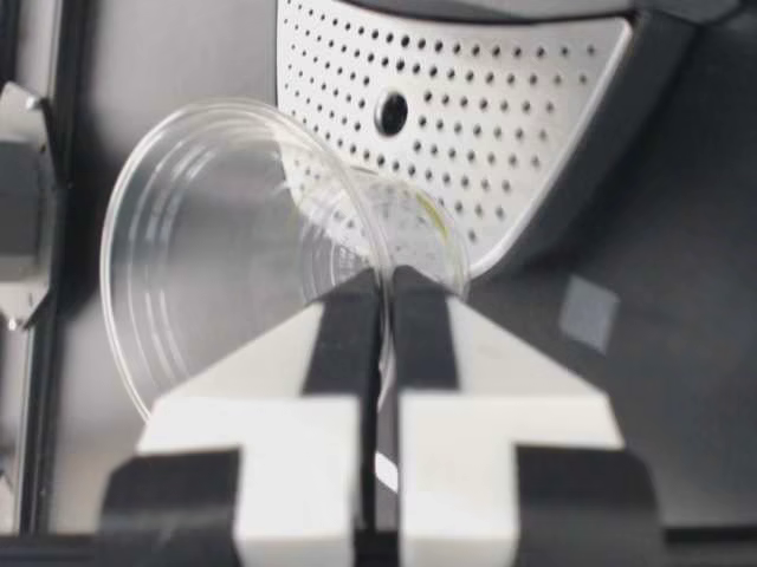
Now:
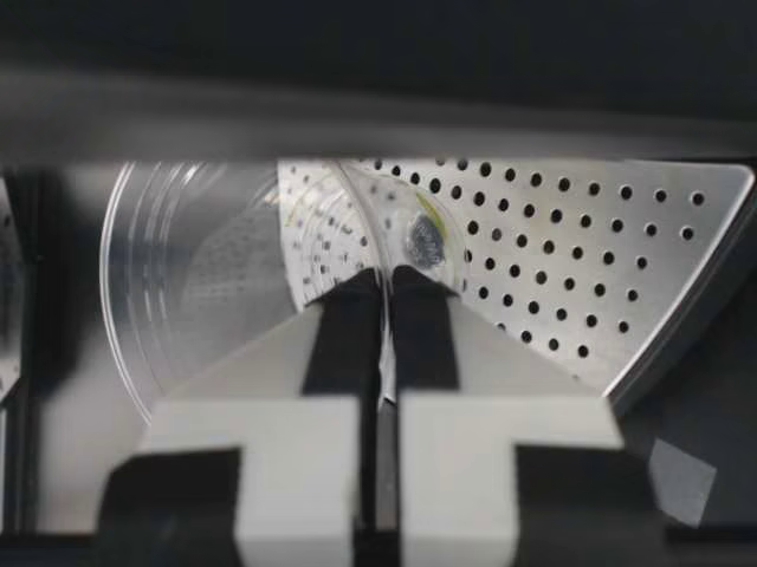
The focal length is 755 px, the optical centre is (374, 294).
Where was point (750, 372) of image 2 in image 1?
[642, 208]
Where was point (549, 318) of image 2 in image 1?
[482, 163]
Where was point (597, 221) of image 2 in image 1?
[519, 76]
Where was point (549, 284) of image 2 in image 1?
[482, 134]
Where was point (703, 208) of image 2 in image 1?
[593, 57]
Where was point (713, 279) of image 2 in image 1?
[601, 115]
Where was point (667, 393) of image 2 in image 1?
[581, 235]
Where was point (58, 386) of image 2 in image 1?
[83, 302]
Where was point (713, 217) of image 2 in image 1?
[600, 64]
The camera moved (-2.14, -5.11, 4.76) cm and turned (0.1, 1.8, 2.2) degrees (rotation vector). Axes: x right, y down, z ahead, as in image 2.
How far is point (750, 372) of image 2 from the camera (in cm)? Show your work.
Match in image 1: (642, 208)
Lens distortion: small
With the camera's turn undone = (642, 208) rotated by (-0.1, -1.8, -2.2) degrees = (612, 201)
Parallax in y = 201 − 372 = -171 px
Pixels from centre = 201 − 294 = -93 px
Depth = (focal length × move down − pixels from centre × move ahead) / parallax = (755 × (-5.11) − (-93) × 4.76) / (-171) = (-3858.05 − (-442.68)) / (-171) = -3415.37 / (-171) = 20.0 cm
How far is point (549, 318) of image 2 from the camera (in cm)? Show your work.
Match in image 1: (482, 163)
Lens distortion: small
With the camera's turn undone = (482, 163) rotated by (-0.1, -1.8, -2.2) degrees = (453, 161)
Parallax in y = 161 − 318 = -157 px
Pixels from centre = 161 − 294 = -133 px
Depth = (focal length × move down − pixels from centre × move ahead) / parallax = (755 × (-5.11) − (-133) × 4.76) / (-157) = (-3858.05 − (-633.08)) / (-157) = -3224.97 / (-157) = 20.5 cm
